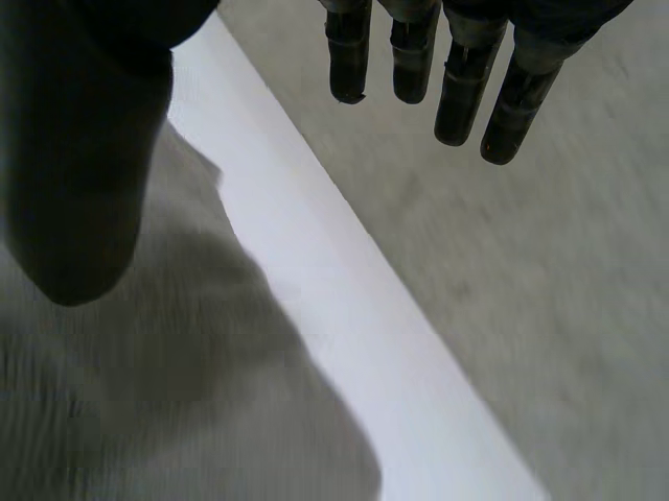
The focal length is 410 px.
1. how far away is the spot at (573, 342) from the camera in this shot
0.579 m.
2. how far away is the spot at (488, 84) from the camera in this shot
0.626 m.
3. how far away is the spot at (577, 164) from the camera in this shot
0.575 m.
